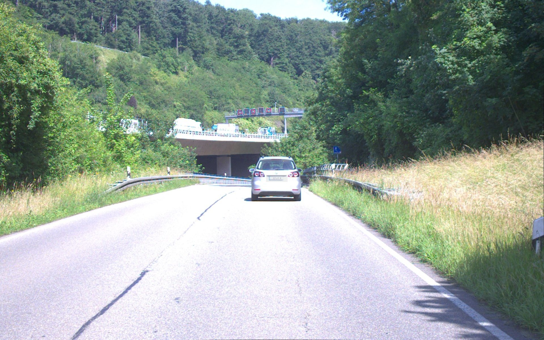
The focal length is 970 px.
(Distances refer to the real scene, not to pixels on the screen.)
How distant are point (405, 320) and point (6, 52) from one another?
17.2 m

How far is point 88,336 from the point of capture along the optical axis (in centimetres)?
824

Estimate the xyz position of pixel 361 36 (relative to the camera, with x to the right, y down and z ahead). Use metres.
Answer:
(6.67, -9.44, 70.96)

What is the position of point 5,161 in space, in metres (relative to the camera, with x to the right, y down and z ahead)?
(-6.99, -0.13, 25.64)

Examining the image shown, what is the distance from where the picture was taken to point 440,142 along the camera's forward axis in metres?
45.5

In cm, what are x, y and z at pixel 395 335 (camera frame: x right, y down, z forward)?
(108, 145, 837)

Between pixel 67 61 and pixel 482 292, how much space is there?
689 inches

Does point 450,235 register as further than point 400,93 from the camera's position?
No

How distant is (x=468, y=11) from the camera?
129 feet

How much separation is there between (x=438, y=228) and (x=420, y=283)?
302 centimetres

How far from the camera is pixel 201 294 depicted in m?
10.7

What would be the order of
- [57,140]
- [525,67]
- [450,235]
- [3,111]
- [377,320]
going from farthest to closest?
1. [525,67]
2. [57,140]
3. [3,111]
4. [450,235]
5. [377,320]

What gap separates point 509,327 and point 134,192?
99.3 feet

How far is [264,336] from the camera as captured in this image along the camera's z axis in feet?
27.0

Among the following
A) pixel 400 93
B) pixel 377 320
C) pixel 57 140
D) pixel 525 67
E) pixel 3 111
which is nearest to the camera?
pixel 377 320

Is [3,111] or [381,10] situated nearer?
[3,111]

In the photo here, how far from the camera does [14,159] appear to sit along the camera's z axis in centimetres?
2470

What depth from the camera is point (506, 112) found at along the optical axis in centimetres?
3452

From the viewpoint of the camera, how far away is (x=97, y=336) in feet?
26.9

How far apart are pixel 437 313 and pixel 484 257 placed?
200 centimetres

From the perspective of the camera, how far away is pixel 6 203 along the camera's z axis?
76.9 feet

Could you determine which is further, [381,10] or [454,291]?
[381,10]

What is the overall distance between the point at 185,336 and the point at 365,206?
15.9 metres
